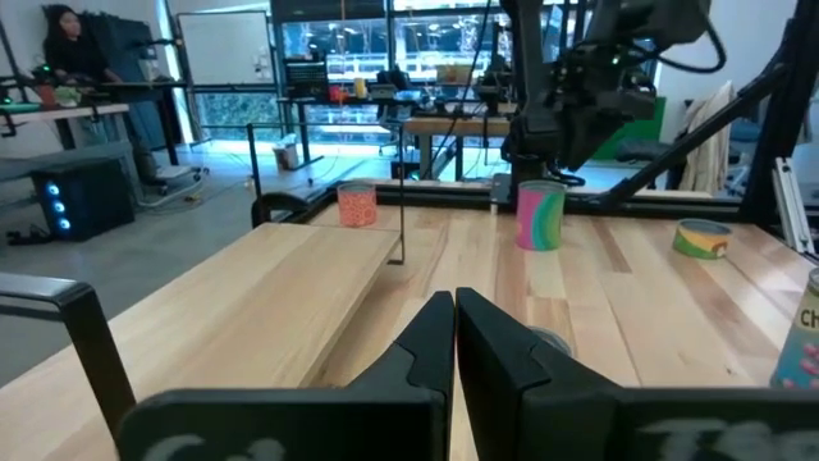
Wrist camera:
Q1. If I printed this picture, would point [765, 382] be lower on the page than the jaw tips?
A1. yes

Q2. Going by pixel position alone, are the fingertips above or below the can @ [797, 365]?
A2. above

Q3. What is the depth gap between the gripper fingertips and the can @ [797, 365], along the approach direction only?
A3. 15.9 cm

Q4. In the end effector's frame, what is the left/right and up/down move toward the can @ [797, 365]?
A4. right by 27.6 cm / down by 14.0 cm

